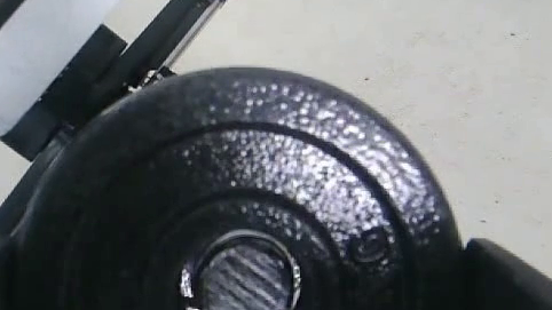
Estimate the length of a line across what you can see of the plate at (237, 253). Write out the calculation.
True size ~ 7.8 cm
Opposite edges: (18, 246), (460, 246)
Size in pixels = 460 - 18 = 442 px
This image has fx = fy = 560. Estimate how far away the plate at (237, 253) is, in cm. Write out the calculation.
Depth = focal length * true size / size in pixels = 560 * 7.8 / 442 = 9.9 cm
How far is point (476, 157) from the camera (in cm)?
33.1
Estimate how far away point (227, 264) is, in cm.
9.7
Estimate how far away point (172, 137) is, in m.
0.096
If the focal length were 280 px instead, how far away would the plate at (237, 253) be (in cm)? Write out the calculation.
Depth = focal length * true size / size in pixels = 280 * 7.8 / 442 = 4.9 cm
